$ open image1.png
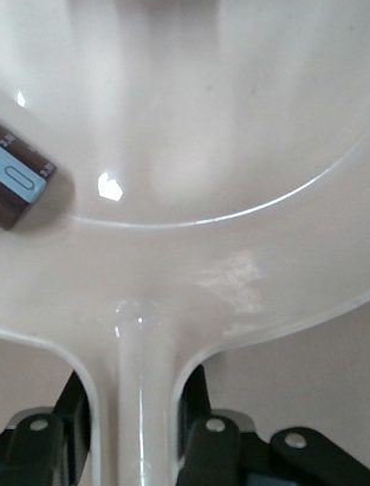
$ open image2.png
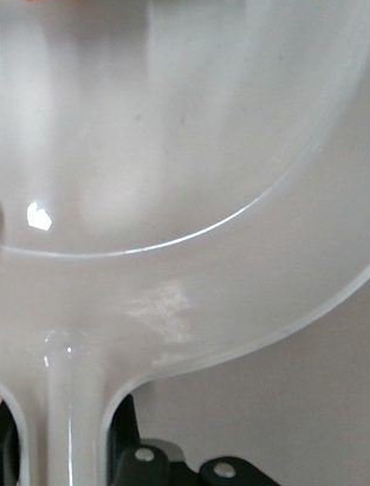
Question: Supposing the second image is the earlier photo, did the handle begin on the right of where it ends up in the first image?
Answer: no

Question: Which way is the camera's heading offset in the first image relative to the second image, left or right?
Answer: left

